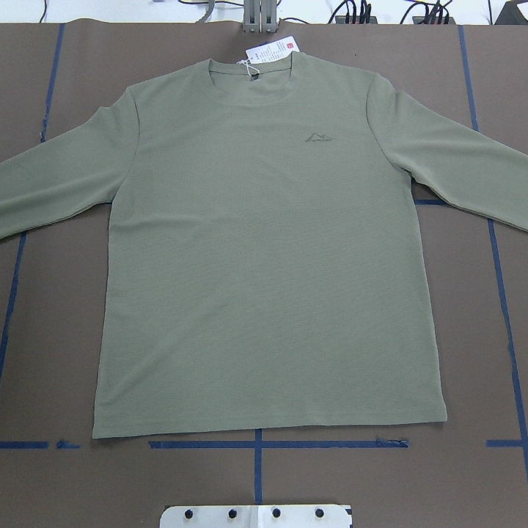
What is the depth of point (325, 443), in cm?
76.0
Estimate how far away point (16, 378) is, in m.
0.788
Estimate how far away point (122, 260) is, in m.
0.852
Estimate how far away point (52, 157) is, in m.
0.925
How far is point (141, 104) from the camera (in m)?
0.956
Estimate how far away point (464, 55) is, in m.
1.020
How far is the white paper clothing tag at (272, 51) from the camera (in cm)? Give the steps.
Opposite edges: (248, 59), (296, 43)
Real size ≈ 10.3 cm
Size in the image = sqrt((296 - 248)^2 + (59 - 43)^2) = 51 px
Focal length ≈ 510 px
Depth = focal length * real size / size in the image = 510 * 10.3 / 51 = 103.0 cm
